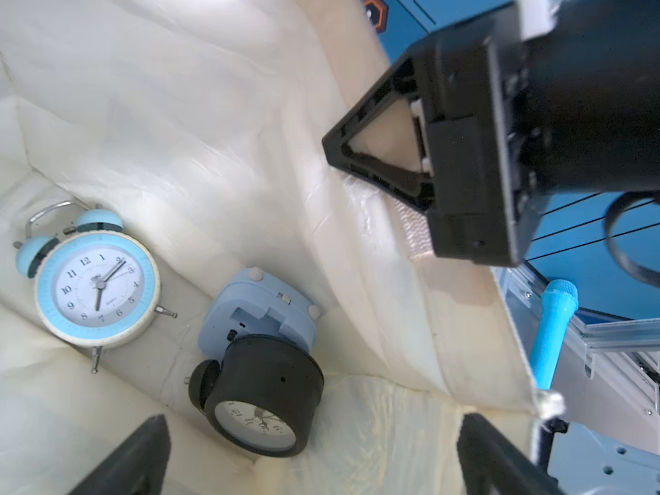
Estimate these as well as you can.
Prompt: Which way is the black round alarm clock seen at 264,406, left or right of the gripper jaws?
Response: left

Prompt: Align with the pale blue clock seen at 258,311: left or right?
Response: left

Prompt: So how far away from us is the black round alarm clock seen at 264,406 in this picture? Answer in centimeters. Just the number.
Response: 23.3

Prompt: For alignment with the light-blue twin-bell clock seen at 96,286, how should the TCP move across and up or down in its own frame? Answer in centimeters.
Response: left: 17.2 and down: 5.8

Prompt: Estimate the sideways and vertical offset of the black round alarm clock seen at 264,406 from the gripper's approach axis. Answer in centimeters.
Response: left: 3.8 and down: 11.1

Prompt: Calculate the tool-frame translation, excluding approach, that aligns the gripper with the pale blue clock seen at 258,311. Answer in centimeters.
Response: left: 4.8 and down: 7.8

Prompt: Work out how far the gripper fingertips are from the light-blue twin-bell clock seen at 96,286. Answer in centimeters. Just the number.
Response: 24.0

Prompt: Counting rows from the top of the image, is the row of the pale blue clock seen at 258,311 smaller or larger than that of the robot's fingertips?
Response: smaller

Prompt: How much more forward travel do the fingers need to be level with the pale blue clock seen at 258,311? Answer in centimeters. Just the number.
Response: 15.4

